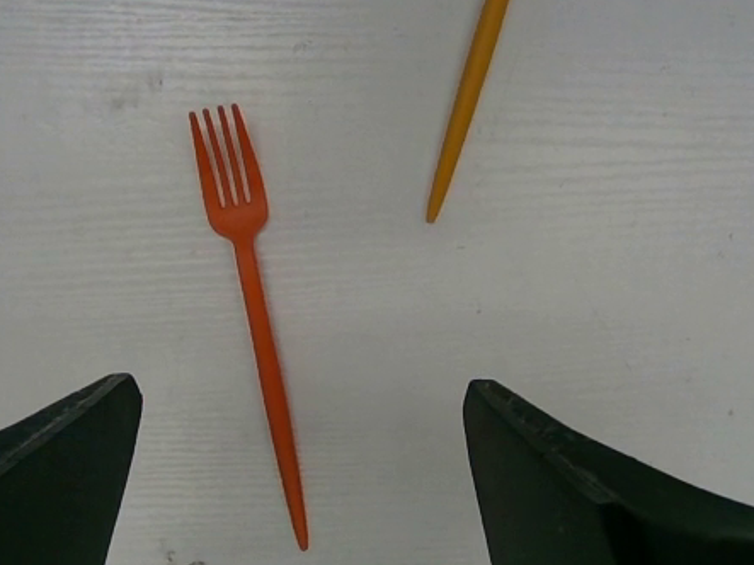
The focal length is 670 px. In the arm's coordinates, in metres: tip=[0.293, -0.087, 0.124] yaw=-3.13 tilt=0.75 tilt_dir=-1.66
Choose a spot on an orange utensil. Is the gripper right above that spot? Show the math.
Orange utensil: at (235, 201)
Where the gripper would land: (284, 320)
Error right in the image ~ -0.018 m
Error up in the image ~ 0.045 m
Image right, in the arm's axes = (cos(yaw), sin(yaw)) = (cos(-3.13), sin(-3.13)) = (-1.000, -0.012)
Image up, in the arm's axes = (-sin(yaw), cos(yaw)) = (0.012, -1.000)
Move = error right * image right + error up * image up = -0.018 * (-1.000, -0.012) + 0.045 * (0.012, -1.000) = (0.019, -0.045) m
Goal = tip + move = (0.293, -0.087) + (0.019, -0.045) = (0.312, -0.132) m
Distance to move = sqrt(0.019**2 + (-0.045)**2) = 0.049 m
Lined up (within 0.02 m)? 0.049 >= 0.02, so no
